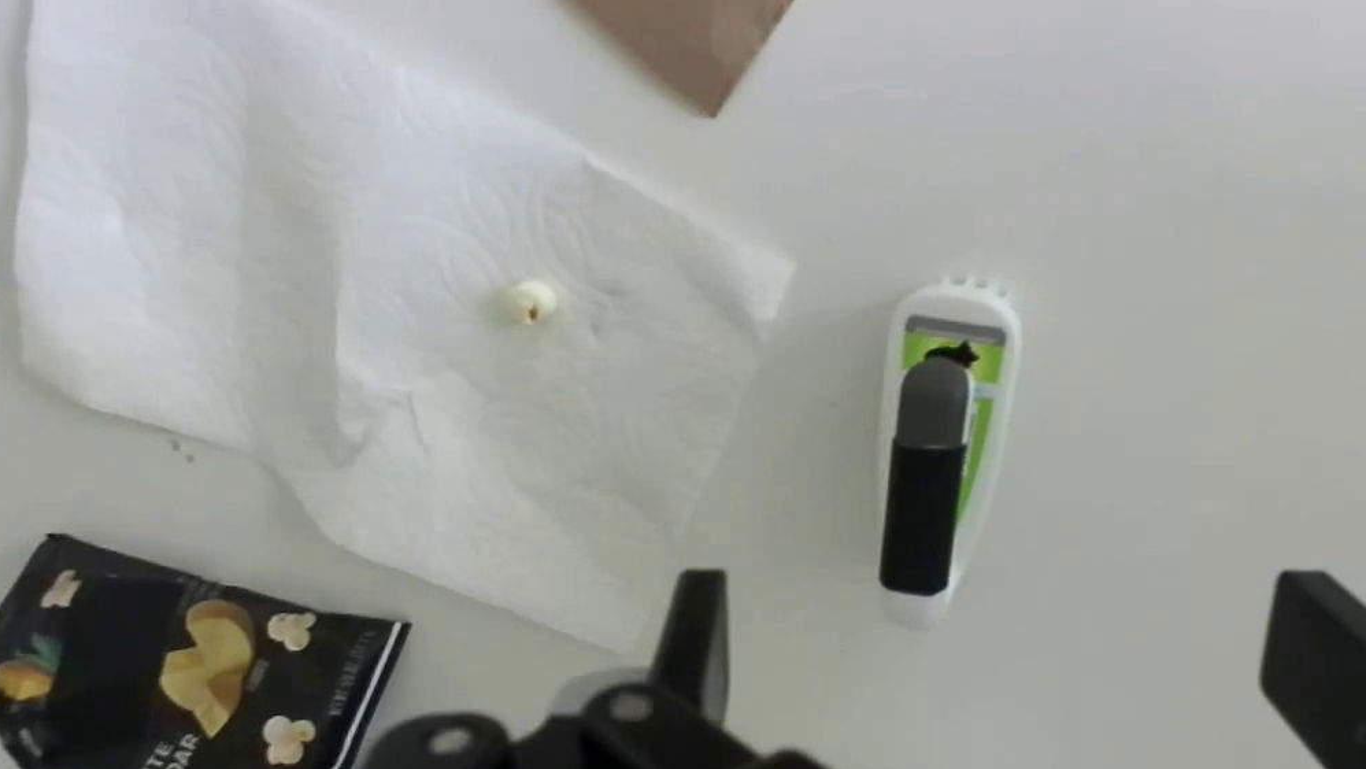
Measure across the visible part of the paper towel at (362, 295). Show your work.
Physical size: about 27.4 cm
Edge pixels: (29, 133), (712, 466)
Size in the image = sqrt((712 - 29)^2 + (466 - 133)^2) = 760 px
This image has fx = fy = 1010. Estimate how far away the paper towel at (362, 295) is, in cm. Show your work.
Distance from the camera = focal length * physical size / size in the image = 1010 * 27.4 / 760 = 36.4 cm
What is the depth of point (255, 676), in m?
0.417
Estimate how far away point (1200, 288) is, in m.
0.299
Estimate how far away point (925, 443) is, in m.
0.268
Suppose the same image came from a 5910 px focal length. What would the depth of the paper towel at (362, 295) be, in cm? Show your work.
Distance from the camera = focal length * physical size / size in the image = 5910 * 27.4 / 760 = 213.1 cm
